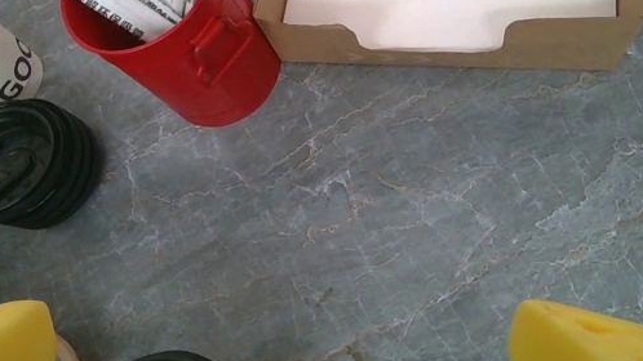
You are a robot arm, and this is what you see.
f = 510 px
For alignment with the cardboard tray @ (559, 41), what lateral step should the arm take (centimetres)?
right 15

If the end effector travels 8cm straight along where it's pointed, does it stop short of the cardboard tray? Answer yes or no.
yes

